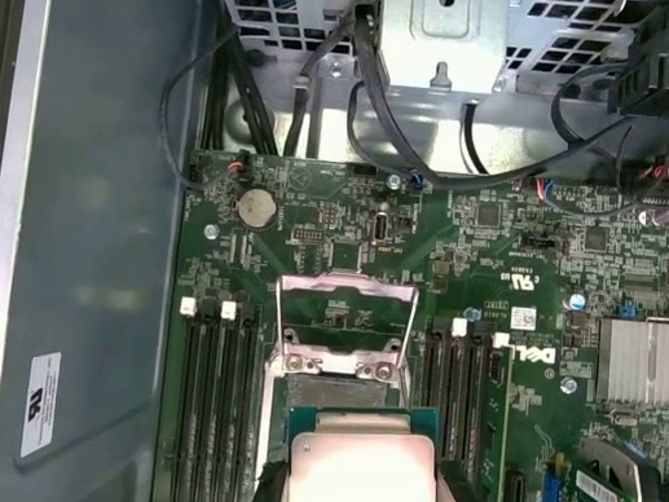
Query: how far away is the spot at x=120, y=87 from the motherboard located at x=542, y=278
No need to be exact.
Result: 218 millimetres
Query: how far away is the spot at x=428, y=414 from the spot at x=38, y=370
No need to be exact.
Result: 120 millimetres
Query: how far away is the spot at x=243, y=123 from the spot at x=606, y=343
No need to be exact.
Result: 228 millimetres
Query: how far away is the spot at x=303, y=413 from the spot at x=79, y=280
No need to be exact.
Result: 89 millimetres
